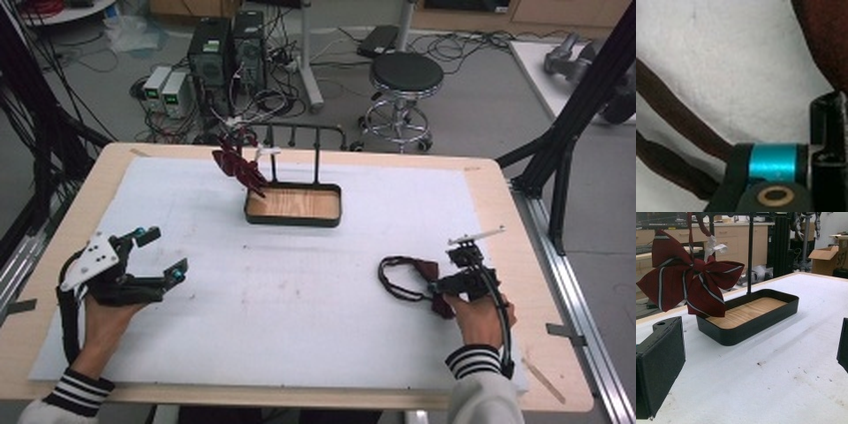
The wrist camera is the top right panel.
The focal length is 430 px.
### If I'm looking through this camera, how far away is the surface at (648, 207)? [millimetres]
About 136 millimetres.

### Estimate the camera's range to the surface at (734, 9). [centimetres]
Around 13.5 centimetres.

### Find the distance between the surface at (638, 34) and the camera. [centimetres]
Close to 14.5 centimetres.

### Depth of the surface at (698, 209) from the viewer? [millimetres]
The camera is 129 millimetres from the surface at (698, 209).

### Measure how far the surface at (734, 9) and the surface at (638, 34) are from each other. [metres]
That's roughly 0.032 metres.

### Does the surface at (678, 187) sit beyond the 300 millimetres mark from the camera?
nope

